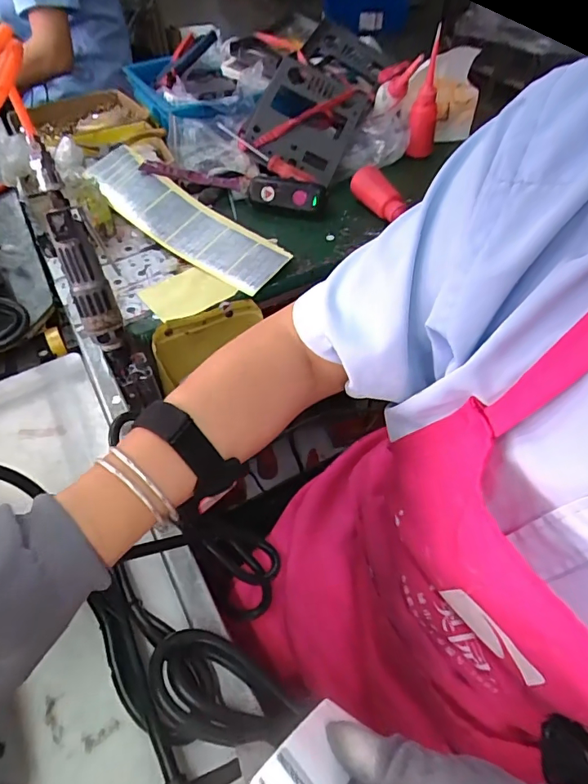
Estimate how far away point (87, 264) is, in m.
0.503
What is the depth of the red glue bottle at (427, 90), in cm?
81.2
